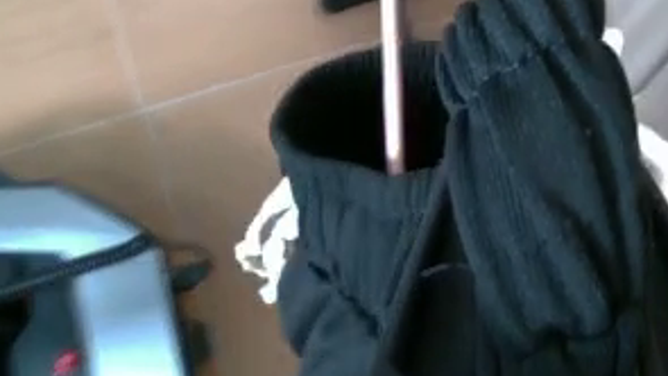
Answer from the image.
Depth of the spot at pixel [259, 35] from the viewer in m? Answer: Approx. 1.28 metres.
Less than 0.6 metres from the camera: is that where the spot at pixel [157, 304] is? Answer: No.
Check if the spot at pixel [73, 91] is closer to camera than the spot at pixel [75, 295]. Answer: No.
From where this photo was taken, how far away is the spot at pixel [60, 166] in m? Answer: Approx. 1.25 metres.
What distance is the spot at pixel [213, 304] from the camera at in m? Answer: Approx. 1.18 metres.
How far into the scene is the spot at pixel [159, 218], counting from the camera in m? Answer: Approx. 1.23 metres.
